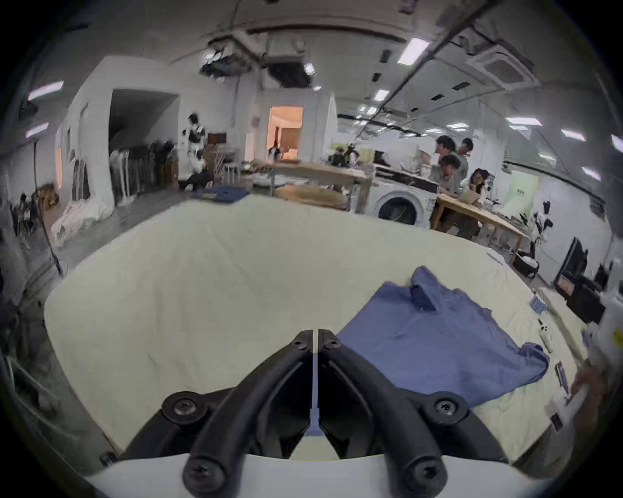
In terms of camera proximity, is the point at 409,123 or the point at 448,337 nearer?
the point at 448,337

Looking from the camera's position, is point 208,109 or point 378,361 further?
point 208,109

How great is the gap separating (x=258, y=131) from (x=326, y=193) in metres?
5.164

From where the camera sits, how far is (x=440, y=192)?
1754 millimetres

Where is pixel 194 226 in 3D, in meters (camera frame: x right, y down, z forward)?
(-0.418, -0.081, 0.570)

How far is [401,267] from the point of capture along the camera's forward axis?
53.7 centimetres

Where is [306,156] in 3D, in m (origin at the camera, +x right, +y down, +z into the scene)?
(-0.177, -3.090, 5.638)

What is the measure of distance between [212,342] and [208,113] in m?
5.887

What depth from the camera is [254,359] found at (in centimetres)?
24.3

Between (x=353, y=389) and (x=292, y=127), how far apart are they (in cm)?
691.4

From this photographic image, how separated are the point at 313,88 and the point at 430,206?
5848 millimetres

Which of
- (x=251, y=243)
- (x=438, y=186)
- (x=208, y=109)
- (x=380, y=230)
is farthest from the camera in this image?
(x=208, y=109)

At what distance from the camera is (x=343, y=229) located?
73.7 centimetres

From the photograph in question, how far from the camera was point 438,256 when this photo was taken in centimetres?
65.1

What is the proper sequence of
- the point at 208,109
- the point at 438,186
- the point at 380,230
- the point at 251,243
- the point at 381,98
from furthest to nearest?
the point at 381,98, the point at 208,109, the point at 438,186, the point at 380,230, the point at 251,243

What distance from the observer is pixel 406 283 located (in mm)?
465

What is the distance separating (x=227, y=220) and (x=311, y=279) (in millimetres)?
426

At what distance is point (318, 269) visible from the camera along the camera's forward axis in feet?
1.542

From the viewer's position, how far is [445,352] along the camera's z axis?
271 millimetres

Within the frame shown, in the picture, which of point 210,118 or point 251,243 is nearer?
point 251,243

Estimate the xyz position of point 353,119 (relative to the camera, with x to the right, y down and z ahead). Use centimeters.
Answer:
(182.6, -569.0, 668.8)

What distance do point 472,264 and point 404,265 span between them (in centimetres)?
44.8

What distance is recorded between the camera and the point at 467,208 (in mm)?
1254
